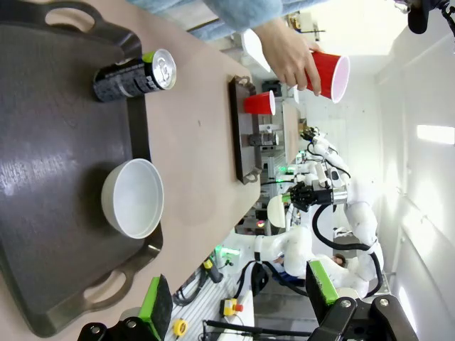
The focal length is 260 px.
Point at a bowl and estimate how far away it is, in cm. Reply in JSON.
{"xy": [133, 193], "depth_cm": 38.3}
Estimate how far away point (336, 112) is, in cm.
466.1
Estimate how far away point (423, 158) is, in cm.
277.0
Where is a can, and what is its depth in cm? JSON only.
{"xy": [135, 77], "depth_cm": 29.9}
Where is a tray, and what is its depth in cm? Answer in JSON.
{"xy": [252, 163], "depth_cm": 99.9}
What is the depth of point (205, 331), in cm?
92.2
